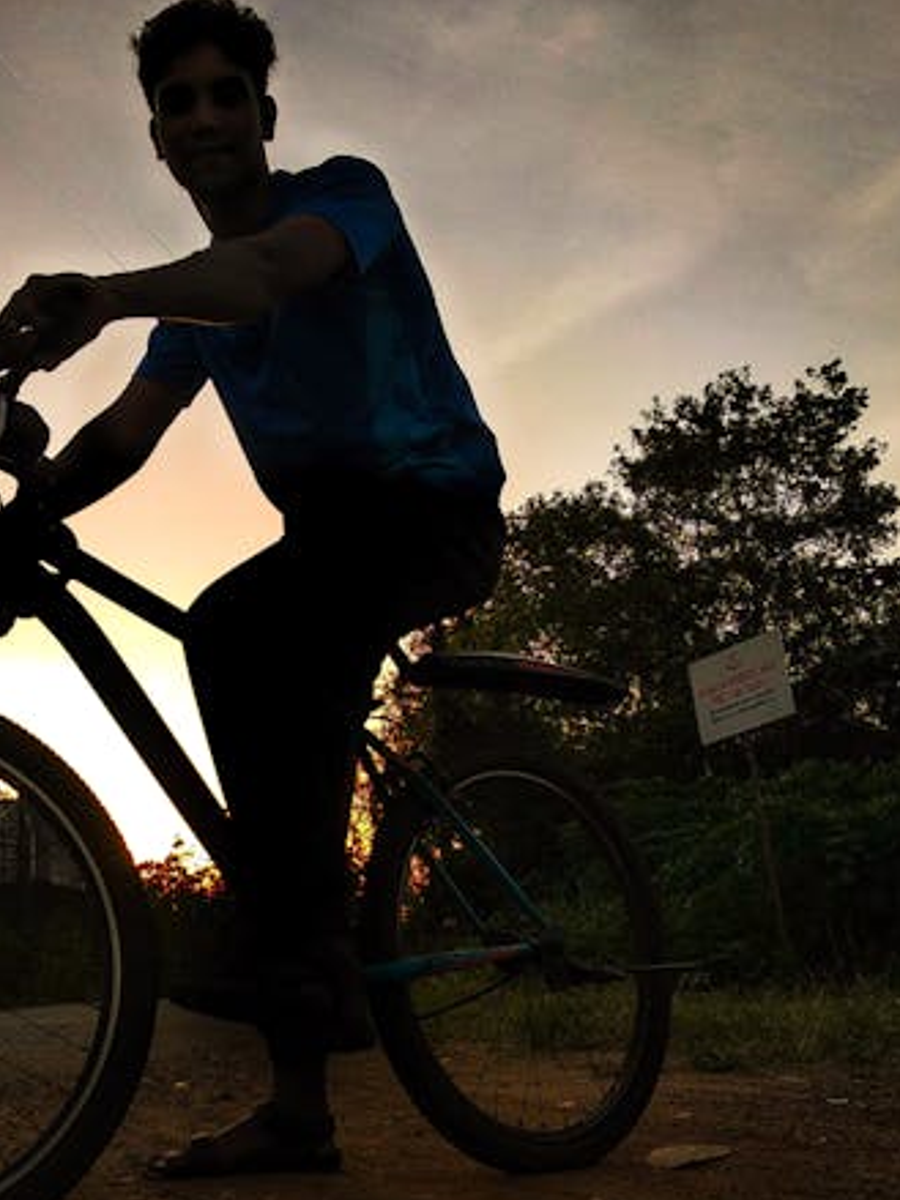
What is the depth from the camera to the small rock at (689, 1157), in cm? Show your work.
Edges: (646, 1159), (730, 1155)
Actual size parallel to the image plane ≈ 17.6 cm
Size in pixels = √((730 − 646)² + (1159 − 1155)²) = 84 px
Focal length ≈ 1490 px
Depth = focal length × actual size ÷ size in pixels = 1490 × 17.6 ÷ 84 = 312.2 cm
